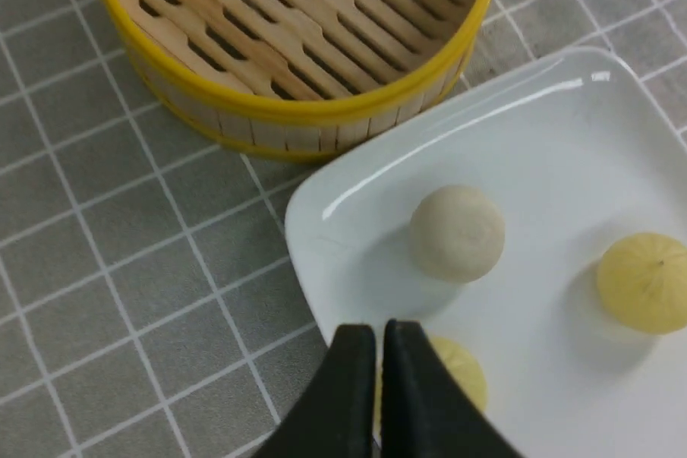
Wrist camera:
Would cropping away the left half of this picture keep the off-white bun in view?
yes
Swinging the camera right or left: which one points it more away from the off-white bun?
left
